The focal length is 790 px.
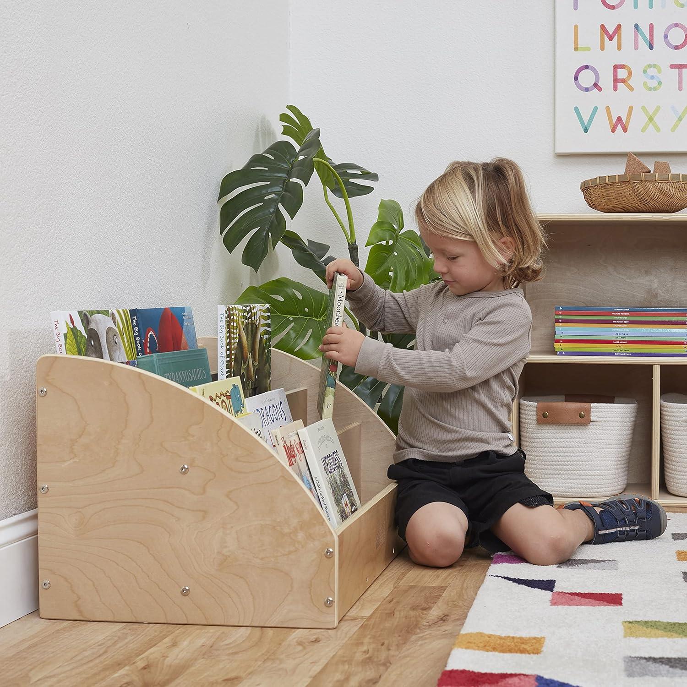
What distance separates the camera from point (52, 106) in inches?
45.8

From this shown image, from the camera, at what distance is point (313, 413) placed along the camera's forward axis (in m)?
1.59

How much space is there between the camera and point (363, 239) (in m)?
2.24

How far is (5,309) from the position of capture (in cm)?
107

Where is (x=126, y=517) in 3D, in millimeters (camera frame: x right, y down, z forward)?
(-287, 230, 1044)

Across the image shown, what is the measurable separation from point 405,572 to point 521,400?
0.80m

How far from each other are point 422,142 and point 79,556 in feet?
5.04

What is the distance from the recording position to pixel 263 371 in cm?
145

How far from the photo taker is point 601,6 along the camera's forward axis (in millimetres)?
2070

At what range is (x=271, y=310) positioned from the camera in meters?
1.82

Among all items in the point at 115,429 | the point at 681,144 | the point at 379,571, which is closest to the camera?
the point at 115,429

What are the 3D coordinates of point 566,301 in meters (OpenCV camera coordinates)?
(0.61, -0.12, 2.17)

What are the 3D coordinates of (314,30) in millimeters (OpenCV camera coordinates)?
(-83, -896, 2258)

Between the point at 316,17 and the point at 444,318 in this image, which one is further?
the point at 316,17

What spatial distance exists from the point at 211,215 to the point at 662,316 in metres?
1.09

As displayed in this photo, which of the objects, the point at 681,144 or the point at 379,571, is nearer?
the point at 379,571

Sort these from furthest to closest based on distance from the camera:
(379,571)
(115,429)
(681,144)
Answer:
(681,144), (379,571), (115,429)

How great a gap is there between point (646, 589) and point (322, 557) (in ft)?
1.57

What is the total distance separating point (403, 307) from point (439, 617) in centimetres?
71

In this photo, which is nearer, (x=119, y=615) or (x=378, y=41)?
(x=119, y=615)

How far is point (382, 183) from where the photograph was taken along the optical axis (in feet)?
7.29

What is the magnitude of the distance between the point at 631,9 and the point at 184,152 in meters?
1.27

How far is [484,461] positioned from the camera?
1.40 meters
